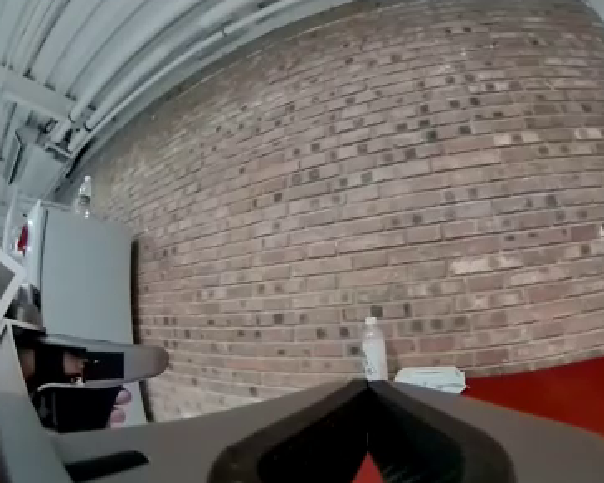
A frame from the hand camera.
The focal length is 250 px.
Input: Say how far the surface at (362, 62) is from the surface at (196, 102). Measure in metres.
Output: About 1.037 metres.
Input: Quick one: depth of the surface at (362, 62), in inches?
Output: It's roughly 38.0 inches from the lens.
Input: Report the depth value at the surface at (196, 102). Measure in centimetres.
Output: Depth: 147.5 centimetres.
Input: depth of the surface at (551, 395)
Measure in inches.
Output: 12.3 inches.
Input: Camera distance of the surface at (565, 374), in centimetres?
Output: Somewhere near 37.1 centimetres.
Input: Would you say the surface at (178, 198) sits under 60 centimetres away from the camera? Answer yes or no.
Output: no
